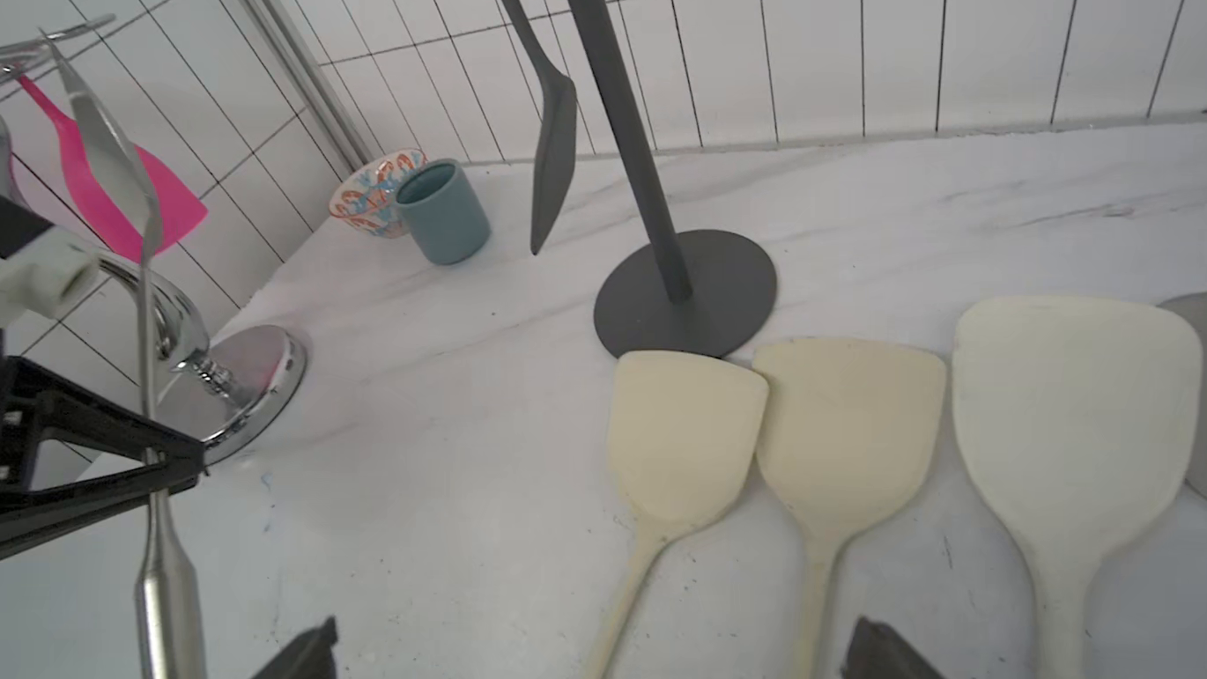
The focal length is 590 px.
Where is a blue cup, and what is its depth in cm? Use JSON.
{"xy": [443, 210], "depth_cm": 55.4}
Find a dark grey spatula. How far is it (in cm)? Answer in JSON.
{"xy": [553, 162], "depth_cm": 36.9}
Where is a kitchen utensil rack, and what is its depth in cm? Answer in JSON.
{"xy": [619, 70], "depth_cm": 33.6}
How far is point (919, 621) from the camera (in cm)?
26.5
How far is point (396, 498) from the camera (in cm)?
41.8
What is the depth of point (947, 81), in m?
0.47
